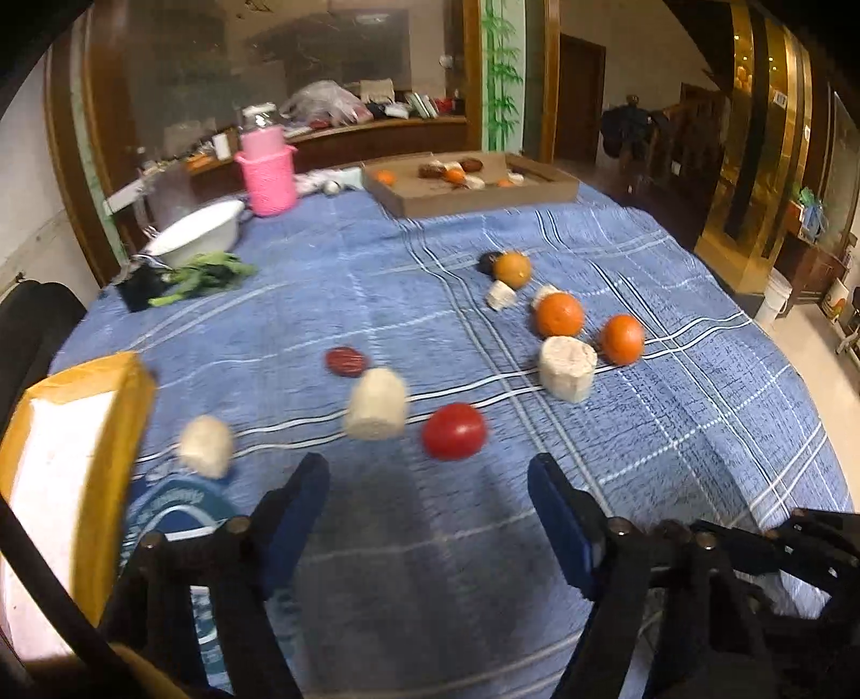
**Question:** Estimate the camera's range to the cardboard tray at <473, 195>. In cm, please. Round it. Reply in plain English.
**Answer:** The cardboard tray at <473, 195> has a depth from the camera of 38 centimeters.

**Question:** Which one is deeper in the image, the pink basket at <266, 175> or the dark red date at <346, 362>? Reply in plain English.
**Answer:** Measured from the camera, the farther of the dark red date at <346, 362> and the pink basket at <266, 175> is the pink basket.

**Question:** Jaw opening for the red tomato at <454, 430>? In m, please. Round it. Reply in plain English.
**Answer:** In reality, the red tomato at <454, 430> is 0.03 meters wide.

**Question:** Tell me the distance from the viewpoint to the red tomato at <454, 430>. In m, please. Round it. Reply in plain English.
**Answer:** From where the picture was taken, the red tomato at <454, 430> is about 0.16 meters away.

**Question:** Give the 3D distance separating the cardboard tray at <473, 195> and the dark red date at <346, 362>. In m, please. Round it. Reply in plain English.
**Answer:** Taking depth into account, the cardboard tray at <473, 195> and the dark red date at <346, 362> are 0.30 meters apart.

